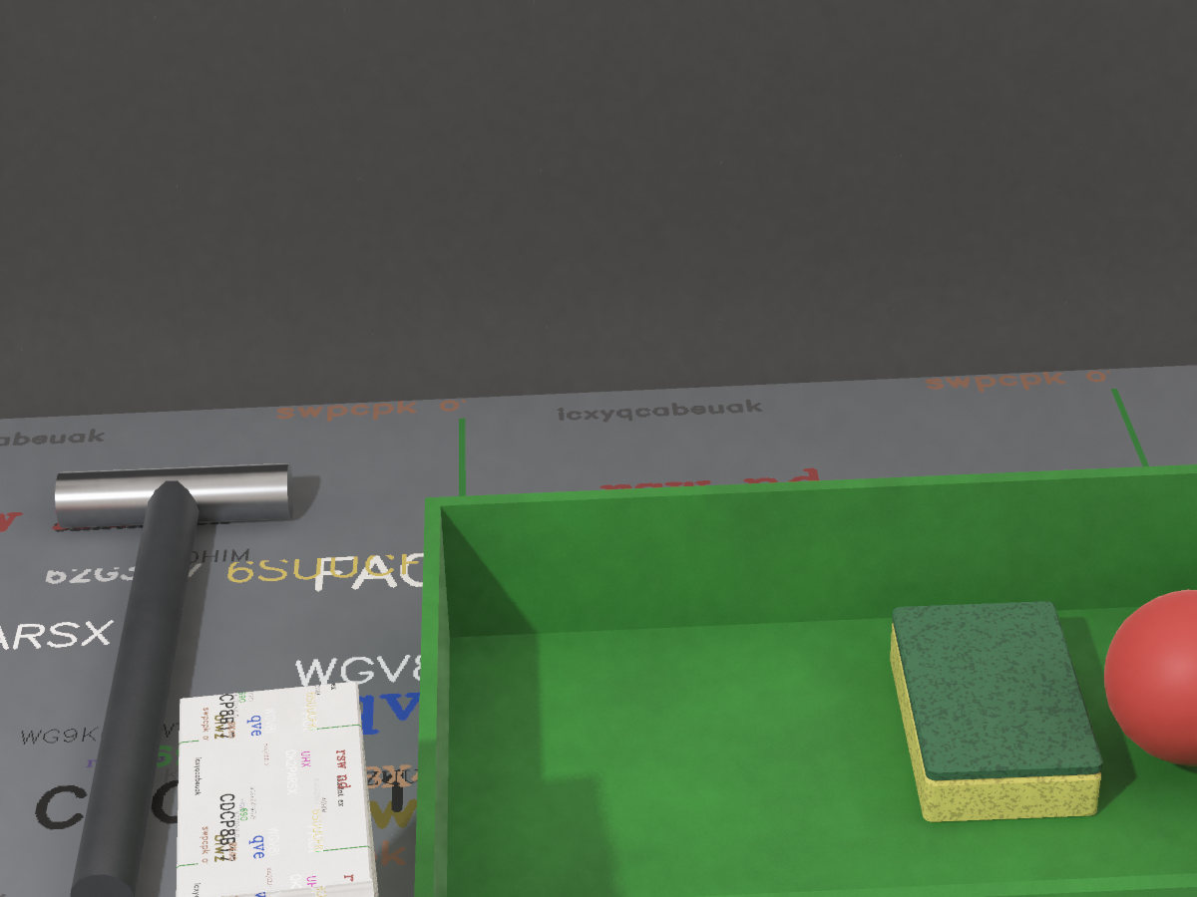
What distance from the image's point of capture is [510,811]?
3.342ft

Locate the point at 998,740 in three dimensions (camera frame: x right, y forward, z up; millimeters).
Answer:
(162, 1005, -118)

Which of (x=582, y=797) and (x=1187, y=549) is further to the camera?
(x=1187, y=549)

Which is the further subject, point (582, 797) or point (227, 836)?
point (582, 797)

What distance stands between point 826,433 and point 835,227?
13.7cm

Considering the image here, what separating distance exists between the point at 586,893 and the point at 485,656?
157 millimetres

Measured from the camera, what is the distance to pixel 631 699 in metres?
1.077

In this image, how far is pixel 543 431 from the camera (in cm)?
126.0

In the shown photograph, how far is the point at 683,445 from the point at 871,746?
0.810ft

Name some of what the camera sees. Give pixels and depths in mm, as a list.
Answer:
- hammer [150,633]: 1087 mm

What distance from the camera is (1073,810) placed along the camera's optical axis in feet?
3.294

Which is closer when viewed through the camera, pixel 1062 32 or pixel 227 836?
pixel 227 836

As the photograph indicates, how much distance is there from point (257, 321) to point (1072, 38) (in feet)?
1.495

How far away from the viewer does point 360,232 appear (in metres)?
1.320

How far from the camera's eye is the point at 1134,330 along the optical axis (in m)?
1.377

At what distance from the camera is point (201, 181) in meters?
1.299

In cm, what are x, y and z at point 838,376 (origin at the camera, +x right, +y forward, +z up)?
(13.3, 138.4, 4.0)

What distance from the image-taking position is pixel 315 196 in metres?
1.307
